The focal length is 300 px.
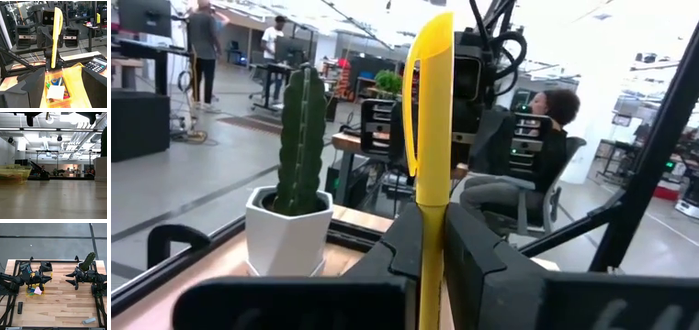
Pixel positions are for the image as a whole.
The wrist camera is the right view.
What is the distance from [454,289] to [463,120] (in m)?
0.23

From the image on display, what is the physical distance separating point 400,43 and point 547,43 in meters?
2.33

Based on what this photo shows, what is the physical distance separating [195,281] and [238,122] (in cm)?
507.7

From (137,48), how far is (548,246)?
4419mm

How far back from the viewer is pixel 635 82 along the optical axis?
4510mm

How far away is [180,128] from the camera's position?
353.5 cm

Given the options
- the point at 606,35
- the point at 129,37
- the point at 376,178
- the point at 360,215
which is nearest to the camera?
the point at 360,215

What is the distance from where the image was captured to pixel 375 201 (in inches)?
105.24

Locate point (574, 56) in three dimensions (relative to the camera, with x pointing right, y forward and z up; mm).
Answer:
(2538, 4464, 1684)

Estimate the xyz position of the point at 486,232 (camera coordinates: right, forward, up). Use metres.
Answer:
(0.021, 0.080, -0.017)

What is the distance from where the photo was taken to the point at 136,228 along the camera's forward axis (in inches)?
74.30

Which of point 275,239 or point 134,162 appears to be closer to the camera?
point 275,239

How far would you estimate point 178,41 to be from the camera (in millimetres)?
3698

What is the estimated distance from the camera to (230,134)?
164.44 inches

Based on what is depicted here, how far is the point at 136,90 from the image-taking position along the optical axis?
2.92 m

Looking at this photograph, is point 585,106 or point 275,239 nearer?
point 275,239

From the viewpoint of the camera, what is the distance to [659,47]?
411.8cm
